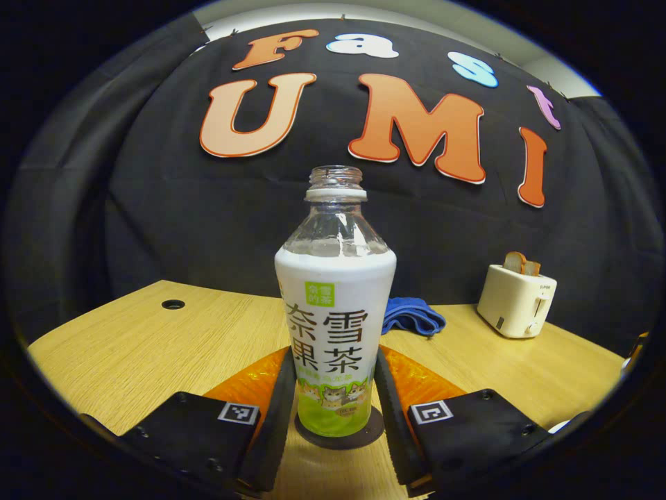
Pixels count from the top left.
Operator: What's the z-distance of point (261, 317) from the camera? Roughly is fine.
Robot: Roughly 16 in.
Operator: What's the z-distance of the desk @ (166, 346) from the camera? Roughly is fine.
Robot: Roughly 9 in.
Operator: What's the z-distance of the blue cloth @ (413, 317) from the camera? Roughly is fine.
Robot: Roughly 15 in.
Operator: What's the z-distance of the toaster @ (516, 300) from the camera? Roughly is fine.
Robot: Roughly 13 in.
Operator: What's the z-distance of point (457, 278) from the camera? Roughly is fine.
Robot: Roughly 21 in.
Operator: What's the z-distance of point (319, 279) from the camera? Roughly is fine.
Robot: Roughly 3 in.
